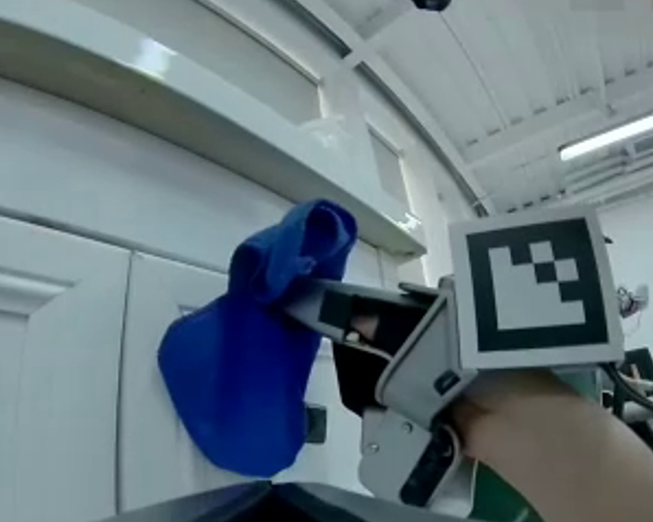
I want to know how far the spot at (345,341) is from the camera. 0.178 meters
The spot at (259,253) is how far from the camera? 0.187 meters
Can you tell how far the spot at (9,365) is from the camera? 0.112 meters
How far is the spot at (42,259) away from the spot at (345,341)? 0.171 meters
